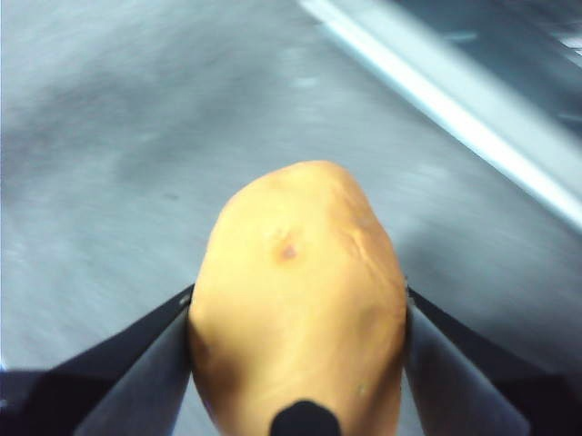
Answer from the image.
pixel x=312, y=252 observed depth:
10 centimeters.
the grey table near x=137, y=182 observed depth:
31 centimeters.
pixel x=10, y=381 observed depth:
6 centimeters.
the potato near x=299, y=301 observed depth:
9 centimeters.
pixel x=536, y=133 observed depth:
23 centimeters.
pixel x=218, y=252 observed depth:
11 centimeters.
